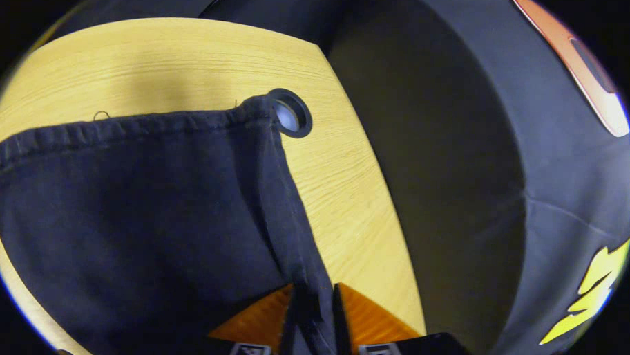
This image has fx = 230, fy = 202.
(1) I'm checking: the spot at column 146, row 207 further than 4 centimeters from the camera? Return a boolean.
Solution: true
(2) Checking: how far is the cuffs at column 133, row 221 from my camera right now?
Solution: 8.4 centimeters
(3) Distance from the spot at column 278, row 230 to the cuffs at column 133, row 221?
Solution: 9.6 centimeters
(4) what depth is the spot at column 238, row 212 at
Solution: 13.4 centimeters
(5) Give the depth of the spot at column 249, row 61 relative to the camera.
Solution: 20.7 centimeters
